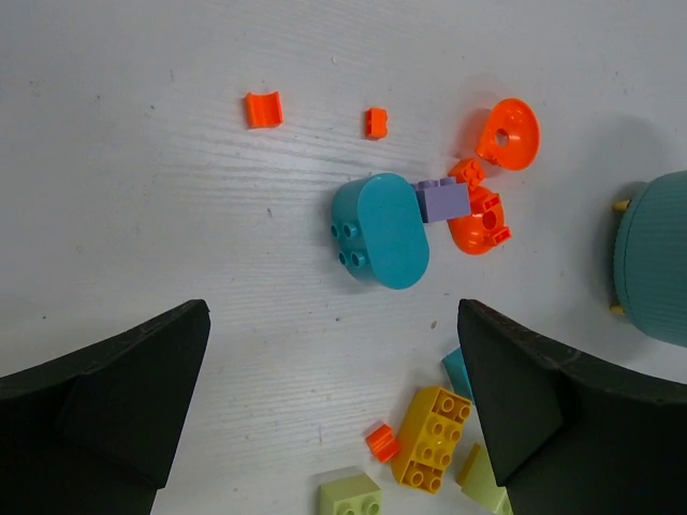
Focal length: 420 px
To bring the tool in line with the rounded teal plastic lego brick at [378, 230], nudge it right.
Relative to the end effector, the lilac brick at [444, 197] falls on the right.
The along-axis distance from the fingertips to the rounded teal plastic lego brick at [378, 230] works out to 7 centimetres.
